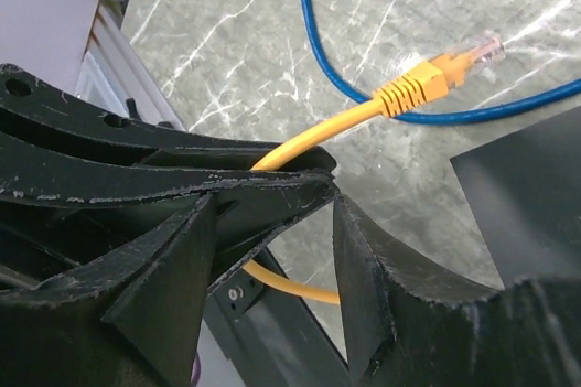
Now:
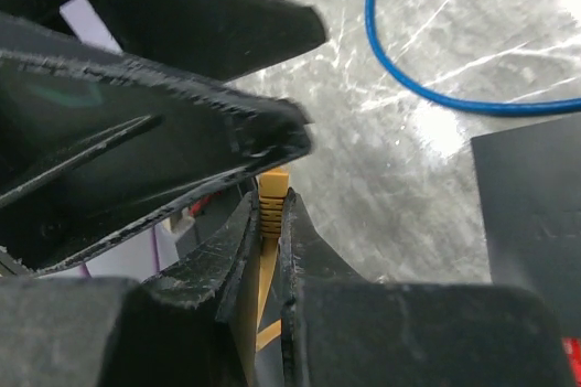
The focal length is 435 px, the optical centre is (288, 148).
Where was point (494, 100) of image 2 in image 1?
[463, 108]
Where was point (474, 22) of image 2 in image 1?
[421, 30]
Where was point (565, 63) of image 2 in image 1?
[523, 56]
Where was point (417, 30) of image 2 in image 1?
[366, 48]
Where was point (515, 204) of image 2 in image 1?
[512, 219]
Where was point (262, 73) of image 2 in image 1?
[226, 118]
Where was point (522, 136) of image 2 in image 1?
[500, 148]
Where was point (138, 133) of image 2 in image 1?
moved
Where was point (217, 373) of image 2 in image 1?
on the gripper
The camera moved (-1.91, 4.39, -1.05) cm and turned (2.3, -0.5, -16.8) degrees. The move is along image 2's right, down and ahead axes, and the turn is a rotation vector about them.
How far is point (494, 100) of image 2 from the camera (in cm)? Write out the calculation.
Same point in image 1: (463, 108)
Lens distortion: small
Without the rotation = (463, 108) rotated by (-2.3, 0.5, 16.8) degrees = (469, 178)
Disparity in y = 178 - 100 = 78 px
Pixels from centre = 178 - 148 = 30 px
Depth = (focal length · move down - pixels from centre · move ahead) / disparity = (435 · 4.39 - 30 · (-1.05)) / 78 = (1909.65 - (-31.5)) / 78 = 1941.15 / 78 = 24.9 cm
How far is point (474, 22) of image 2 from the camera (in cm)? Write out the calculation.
Same point in image 1: (421, 30)
Lens distortion: small
Without the rotation = (421, 30) rotated by (-2.3, 0.5, 16.8) degrees = (450, 92)
Disparity in y = 92 - 22 = 70 px
Pixels from centre = 92 - 148 = -56 px
Depth = (focal length · move down - pixels from centre · move ahead) / disparity = (435 · 4.39 - (-56) · (-1.05)) / 70 = (1909.65 - 58.8) / 70 = 1850.85 / 70 = 26.4 cm
